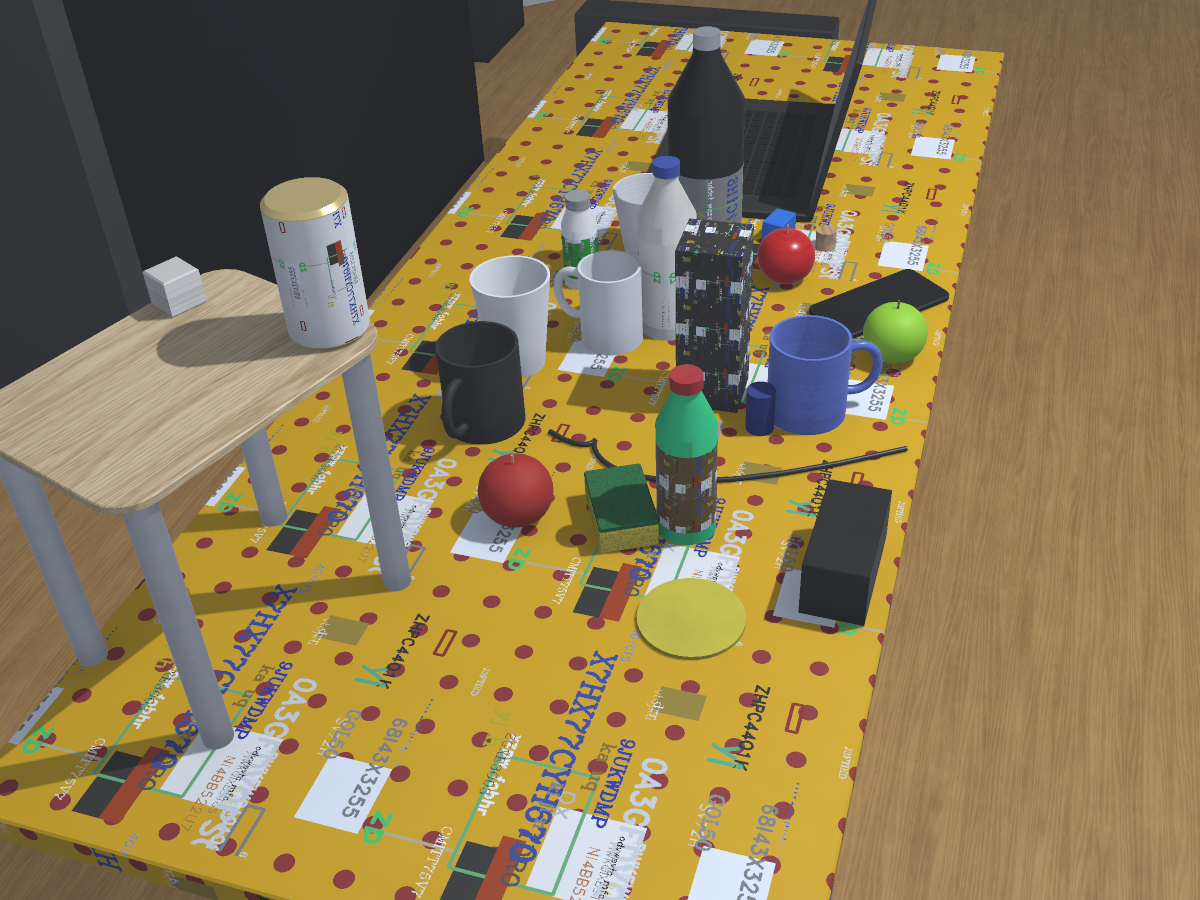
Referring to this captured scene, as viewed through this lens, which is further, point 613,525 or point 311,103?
point 311,103

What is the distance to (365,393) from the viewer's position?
1.08 meters

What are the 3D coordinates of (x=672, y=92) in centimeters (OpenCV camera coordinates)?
(8.2, -40.3, 148.5)

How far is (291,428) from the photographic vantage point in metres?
1.43

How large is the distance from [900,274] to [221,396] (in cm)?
90.5

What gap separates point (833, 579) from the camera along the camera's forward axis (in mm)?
1140

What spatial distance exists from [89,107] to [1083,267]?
211.3cm

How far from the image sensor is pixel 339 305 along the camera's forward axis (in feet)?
3.37

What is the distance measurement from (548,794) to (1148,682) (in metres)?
1.34

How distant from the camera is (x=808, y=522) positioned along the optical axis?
1274 mm

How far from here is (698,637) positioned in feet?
3.79

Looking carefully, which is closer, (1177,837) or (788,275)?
(788,275)

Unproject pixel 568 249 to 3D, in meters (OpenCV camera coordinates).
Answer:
(-0.038, -0.243, 1.594)

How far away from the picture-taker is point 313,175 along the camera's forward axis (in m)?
2.68

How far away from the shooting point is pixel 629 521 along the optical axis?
4.056ft

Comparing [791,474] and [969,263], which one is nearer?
[791,474]

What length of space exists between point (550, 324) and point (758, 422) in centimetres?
32.1
